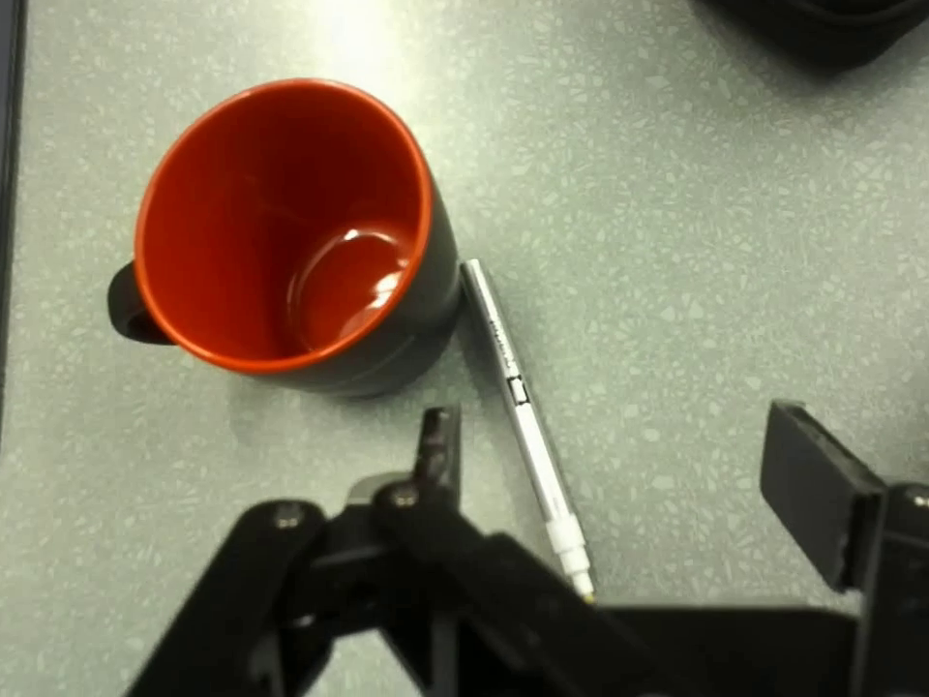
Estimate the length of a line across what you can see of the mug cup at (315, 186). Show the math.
Actual size ≈ 8.3 cm
Endpoints: (269, 377), (340, 84)
Size in pixels = √((340 - 269)² + (377 - 84)²) = 301 px
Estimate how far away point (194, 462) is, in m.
0.275
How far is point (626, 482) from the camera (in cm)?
24.4
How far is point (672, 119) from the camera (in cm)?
27.4
